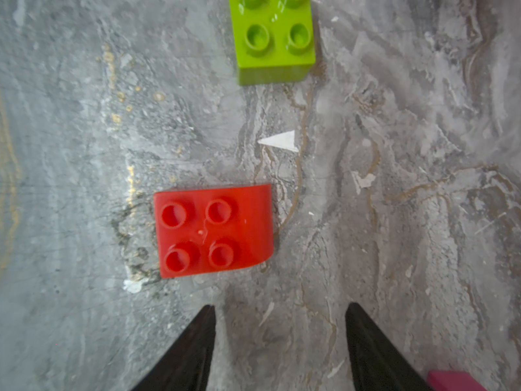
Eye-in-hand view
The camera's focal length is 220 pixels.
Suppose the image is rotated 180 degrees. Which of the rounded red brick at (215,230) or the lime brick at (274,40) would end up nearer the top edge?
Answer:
The rounded red brick.
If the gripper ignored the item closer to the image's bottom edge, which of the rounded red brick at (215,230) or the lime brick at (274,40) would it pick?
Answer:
The lime brick.
